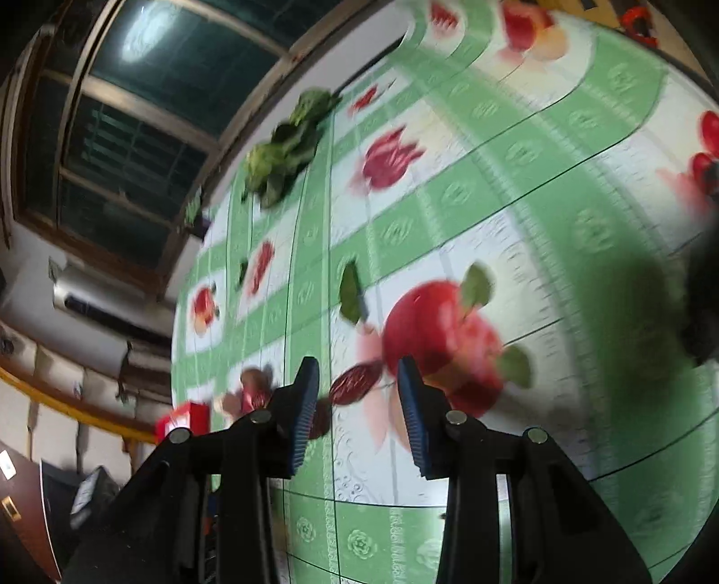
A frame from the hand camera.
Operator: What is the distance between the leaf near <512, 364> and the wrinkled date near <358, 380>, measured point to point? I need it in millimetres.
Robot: about 82 mm
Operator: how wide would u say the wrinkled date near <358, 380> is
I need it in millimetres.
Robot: about 17 mm
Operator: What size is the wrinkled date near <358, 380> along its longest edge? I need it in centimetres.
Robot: about 3.6 cm
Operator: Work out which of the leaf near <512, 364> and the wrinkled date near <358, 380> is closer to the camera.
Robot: the leaf
